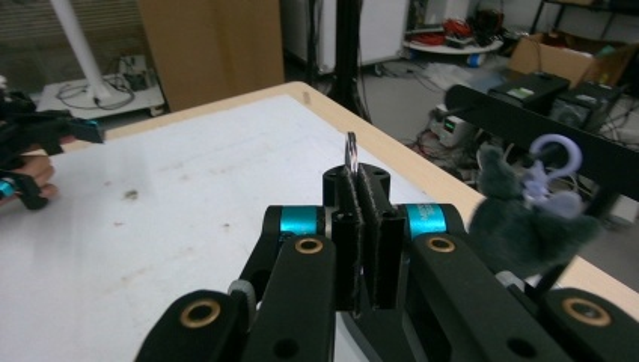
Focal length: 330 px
How far does the camera sit from the spot at pixel <553, 128>?
20 centimetres
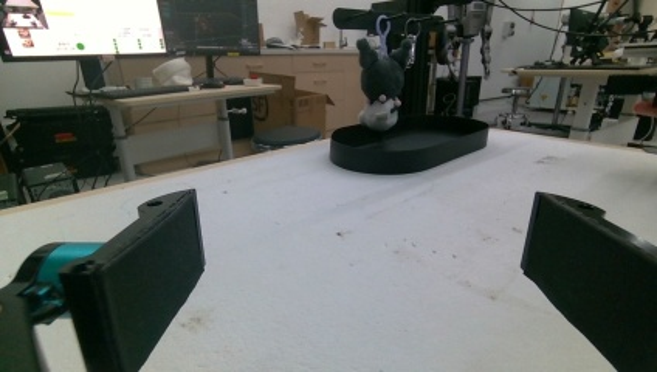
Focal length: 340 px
How far does the camera sit from the spot at pixel <200, 112>?
205 centimetres
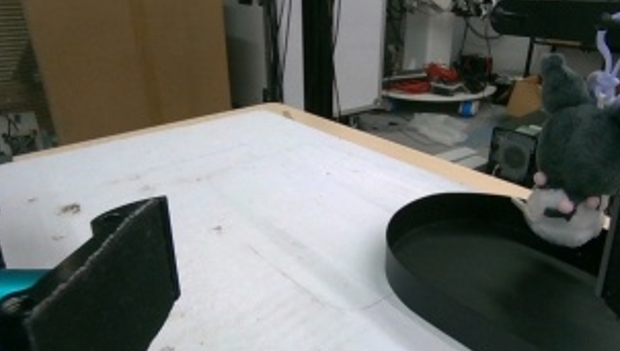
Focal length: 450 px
How far does the camera sit from the spot at pixel <343, 228>?
40 centimetres
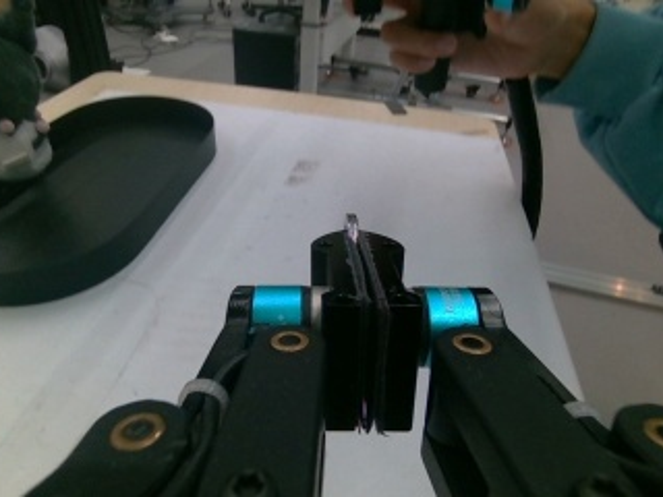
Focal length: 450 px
How far does the camera sit from the spot at pixel <405, 237>?
37 centimetres
